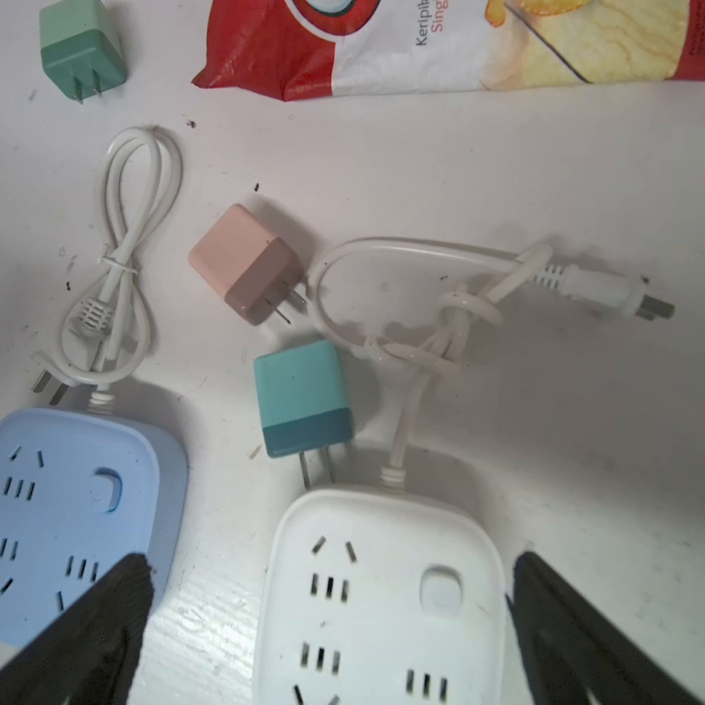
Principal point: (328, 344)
Give three numbers, x, y, z, in inches: the position of the teal plug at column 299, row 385 relative to the camera, with axes x right, y down, z forward. Answer: [-0.6, 0.7, 7.3]
